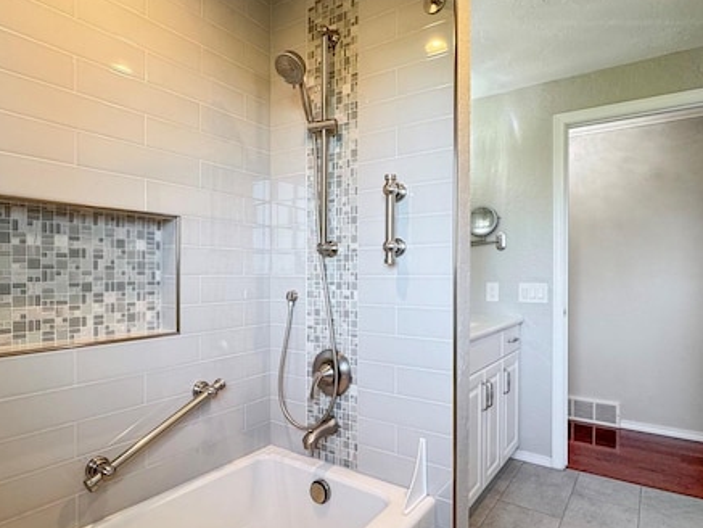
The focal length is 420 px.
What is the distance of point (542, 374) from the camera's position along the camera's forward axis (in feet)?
8.96

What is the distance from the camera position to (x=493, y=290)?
2.92 m

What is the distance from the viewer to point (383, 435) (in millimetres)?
1558

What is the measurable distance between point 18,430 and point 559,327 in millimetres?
2707

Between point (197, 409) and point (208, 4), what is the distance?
152 centimetres

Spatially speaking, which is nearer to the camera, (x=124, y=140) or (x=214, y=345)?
(x=124, y=140)

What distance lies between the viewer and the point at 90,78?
1246 millimetres

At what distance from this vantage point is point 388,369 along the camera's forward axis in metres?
1.56

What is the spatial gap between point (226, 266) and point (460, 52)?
1.14m

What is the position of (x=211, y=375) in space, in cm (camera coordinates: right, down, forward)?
(-54, 43, 159)

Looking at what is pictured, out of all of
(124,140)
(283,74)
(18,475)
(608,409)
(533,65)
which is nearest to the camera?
(18,475)

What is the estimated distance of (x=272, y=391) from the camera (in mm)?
1829

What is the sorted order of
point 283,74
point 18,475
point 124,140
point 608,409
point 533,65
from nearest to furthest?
point 18,475
point 124,140
point 283,74
point 533,65
point 608,409

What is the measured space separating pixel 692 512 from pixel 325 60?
2.82 m

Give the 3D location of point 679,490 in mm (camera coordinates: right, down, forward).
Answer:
(1849, 1285, 2468)

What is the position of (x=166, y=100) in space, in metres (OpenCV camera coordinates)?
(-0.64, -0.56, 1.45)

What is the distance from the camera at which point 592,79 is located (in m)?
2.69

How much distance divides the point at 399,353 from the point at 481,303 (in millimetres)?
1595

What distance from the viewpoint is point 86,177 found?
123 centimetres

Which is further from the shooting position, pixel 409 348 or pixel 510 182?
pixel 510 182

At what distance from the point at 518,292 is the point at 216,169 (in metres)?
2.09

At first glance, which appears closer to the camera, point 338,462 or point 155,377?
point 155,377

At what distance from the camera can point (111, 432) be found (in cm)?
127
